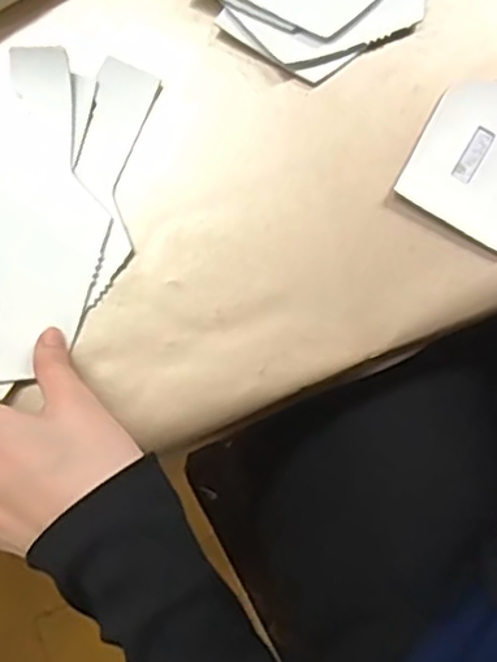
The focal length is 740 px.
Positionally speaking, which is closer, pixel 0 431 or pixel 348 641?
pixel 0 431

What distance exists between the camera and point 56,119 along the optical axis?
390 millimetres

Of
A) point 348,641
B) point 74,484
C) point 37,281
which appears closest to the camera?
point 74,484

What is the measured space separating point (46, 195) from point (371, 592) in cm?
29.1

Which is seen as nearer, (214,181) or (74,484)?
(74,484)

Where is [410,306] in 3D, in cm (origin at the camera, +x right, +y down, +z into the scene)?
(8.5, -1.5, 40.1)

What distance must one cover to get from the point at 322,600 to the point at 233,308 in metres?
0.183

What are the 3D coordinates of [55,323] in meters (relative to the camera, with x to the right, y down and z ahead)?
(-0.101, -0.005, 0.388)

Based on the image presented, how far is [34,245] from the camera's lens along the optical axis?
1.268 feet

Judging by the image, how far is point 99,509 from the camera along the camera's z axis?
312mm

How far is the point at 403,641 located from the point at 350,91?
30.7 cm

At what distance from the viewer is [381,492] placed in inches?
18.44

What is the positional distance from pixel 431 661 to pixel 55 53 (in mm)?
391

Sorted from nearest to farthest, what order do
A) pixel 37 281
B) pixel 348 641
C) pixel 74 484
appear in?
pixel 74 484 → pixel 37 281 → pixel 348 641

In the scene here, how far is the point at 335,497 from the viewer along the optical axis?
18.58 inches

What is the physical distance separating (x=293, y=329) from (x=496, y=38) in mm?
206

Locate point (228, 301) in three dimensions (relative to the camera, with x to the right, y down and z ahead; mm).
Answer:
(-11, -17, 397)

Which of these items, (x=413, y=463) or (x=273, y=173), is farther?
(x=413, y=463)

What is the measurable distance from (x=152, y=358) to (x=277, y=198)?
0.357ft

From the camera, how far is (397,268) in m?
0.403

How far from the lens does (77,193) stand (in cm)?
39.0

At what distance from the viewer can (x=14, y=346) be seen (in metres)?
0.382

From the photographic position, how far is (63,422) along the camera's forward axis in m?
0.332
